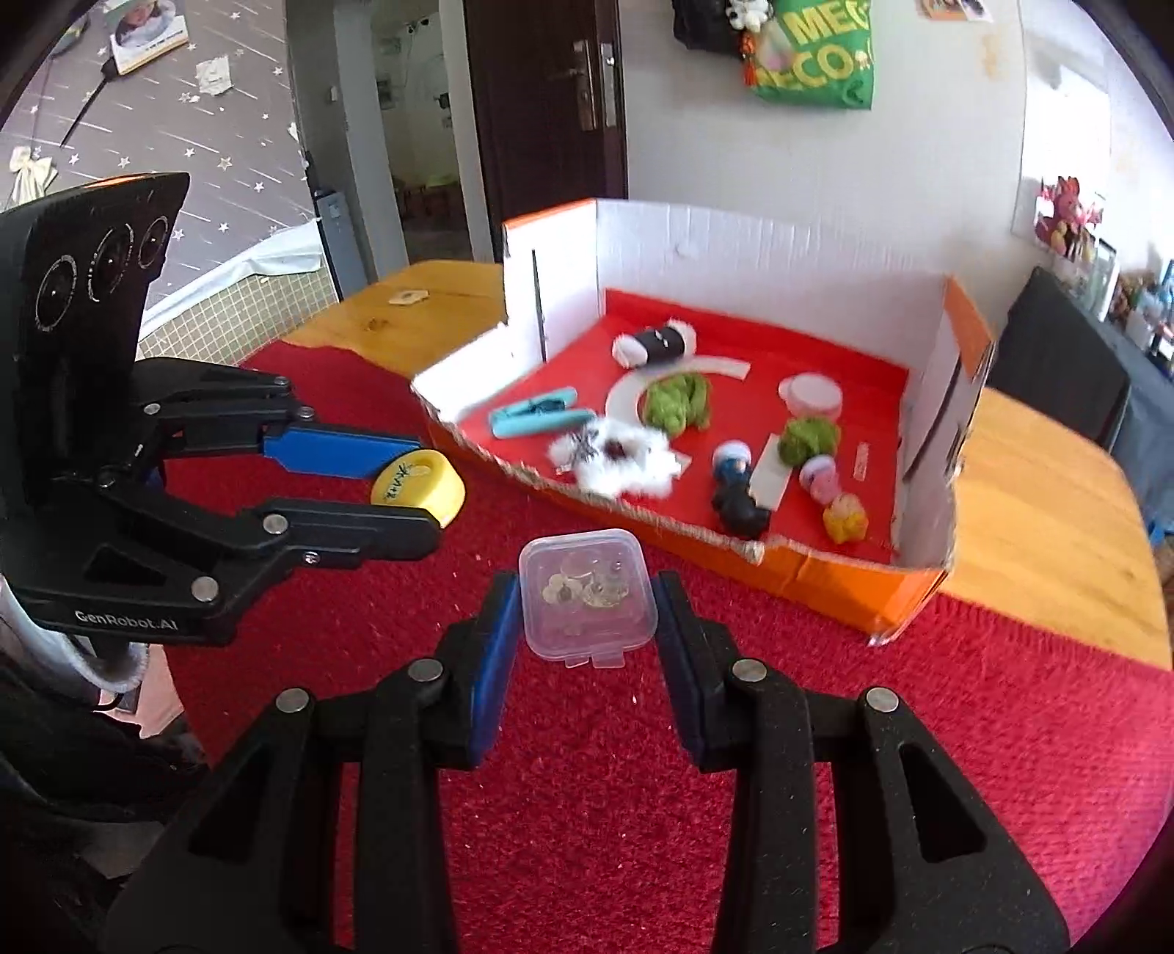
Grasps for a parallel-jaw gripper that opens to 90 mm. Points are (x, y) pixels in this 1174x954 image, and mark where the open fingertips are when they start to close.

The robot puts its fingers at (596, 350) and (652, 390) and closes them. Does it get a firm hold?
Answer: No

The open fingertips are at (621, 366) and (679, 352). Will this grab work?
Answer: No

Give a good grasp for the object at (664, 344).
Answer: [[599, 348], [707, 366]]

